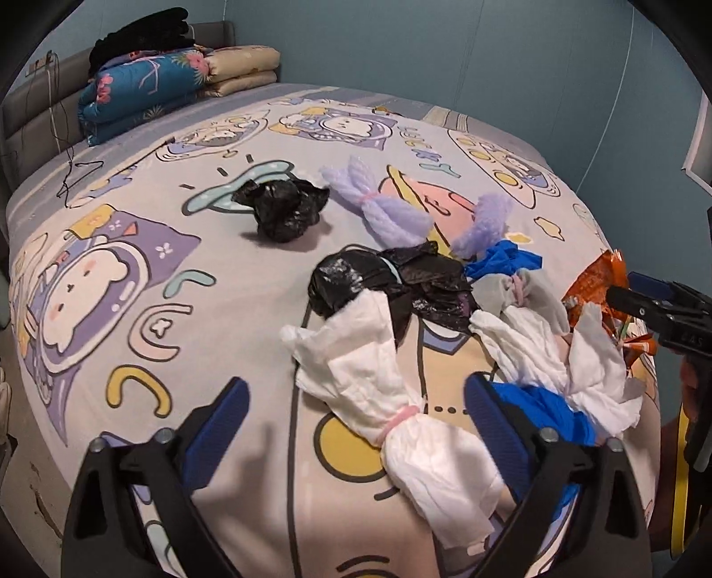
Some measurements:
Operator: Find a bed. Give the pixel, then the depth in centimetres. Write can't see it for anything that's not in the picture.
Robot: <133, 312>, 16.0 cm
